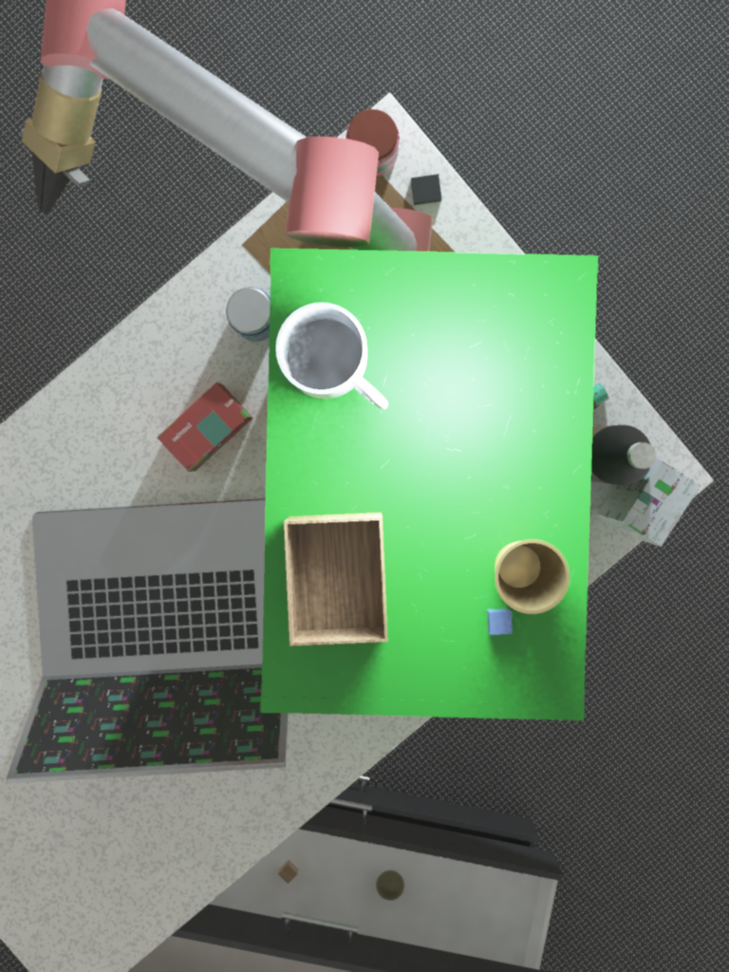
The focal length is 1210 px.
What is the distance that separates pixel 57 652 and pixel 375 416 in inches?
29.89

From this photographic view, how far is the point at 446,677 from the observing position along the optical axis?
1170 millimetres

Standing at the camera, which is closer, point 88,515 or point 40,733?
point 40,733

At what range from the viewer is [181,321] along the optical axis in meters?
1.699

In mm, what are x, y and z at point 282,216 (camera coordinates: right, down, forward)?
(-115, -376, 1693)

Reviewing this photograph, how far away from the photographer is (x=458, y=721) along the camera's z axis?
8.288ft

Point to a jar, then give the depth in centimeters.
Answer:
(377, 136), 159.0 centimeters

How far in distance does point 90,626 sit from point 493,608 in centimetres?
73.9

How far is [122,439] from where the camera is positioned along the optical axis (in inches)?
67.10

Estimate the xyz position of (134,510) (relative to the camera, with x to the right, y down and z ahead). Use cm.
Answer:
(-32.2, 3.4, 169.5)

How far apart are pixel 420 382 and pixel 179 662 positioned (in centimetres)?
71.5

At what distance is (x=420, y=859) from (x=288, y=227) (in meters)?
1.442

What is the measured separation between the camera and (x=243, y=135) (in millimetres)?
1197

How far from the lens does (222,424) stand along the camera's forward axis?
5.349 ft

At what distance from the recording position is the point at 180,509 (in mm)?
1695

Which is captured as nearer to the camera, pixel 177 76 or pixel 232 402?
pixel 177 76

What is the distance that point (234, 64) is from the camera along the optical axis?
2.484 meters

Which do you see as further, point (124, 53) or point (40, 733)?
point (40, 733)

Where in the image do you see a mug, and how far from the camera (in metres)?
(326, 353), 1.156 metres
